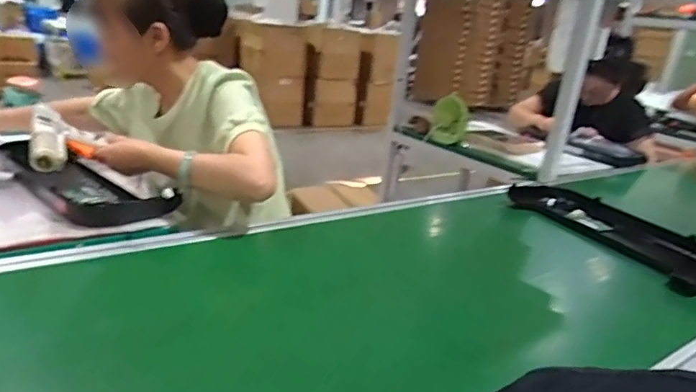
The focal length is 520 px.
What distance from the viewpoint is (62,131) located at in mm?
936

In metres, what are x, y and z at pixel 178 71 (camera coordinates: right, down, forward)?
(-0.348, -0.254, 1.079)

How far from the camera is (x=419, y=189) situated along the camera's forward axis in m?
2.678

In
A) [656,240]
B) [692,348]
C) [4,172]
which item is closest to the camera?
[692,348]

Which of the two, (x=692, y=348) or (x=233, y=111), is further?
(x=233, y=111)

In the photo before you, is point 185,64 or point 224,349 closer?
point 224,349

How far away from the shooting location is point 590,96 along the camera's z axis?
210.0cm

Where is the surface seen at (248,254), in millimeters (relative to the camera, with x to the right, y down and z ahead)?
(-179, 106, 930)

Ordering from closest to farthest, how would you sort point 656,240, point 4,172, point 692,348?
1. point 692,348
2. point 4,172
3. point 656,240

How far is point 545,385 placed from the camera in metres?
0.209

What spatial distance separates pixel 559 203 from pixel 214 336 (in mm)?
966

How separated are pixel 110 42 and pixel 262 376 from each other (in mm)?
730

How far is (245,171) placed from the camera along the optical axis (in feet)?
2.959

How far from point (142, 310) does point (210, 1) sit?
64.8 cm

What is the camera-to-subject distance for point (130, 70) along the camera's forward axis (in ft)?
3.596

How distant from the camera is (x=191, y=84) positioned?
1081 millimetres

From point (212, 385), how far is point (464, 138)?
1.549 metres

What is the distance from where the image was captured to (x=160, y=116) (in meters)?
1.137

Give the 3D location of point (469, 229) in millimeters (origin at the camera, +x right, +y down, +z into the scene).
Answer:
(259, 72, 1104)

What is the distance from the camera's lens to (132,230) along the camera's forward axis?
2.987ft

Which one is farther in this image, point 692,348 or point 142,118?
point 142,118

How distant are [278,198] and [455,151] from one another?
101.4cm

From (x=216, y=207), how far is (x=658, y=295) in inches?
34.90
